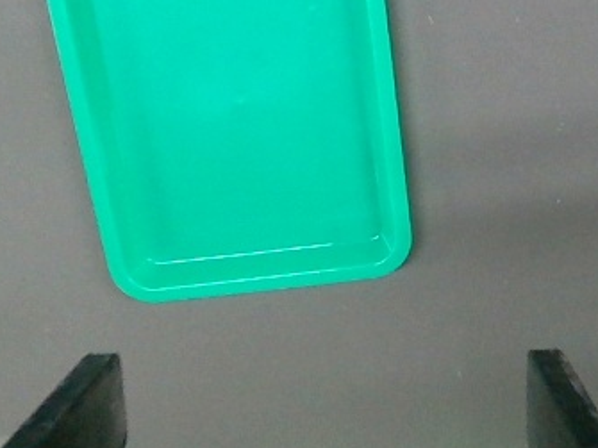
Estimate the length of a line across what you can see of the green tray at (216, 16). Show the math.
True size: about 26.2 cm
Opposite edges: (73, 112), (392, 72)
Apparent size = sqrt((392 - 73)^2 + (112 - 72)^2) = 321 px
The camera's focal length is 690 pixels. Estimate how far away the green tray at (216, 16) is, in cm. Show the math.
Depth = focal length * true size / apparent size = 690 * 26.2 / 321 = 56.3 cm
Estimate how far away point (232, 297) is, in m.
0.634
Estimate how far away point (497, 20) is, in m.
0.575
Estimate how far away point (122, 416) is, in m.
0.157
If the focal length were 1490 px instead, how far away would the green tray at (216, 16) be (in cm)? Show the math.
Depth = focal length * true size / apparent size = 1490 * 26.2 / 321 = 121.6 cm
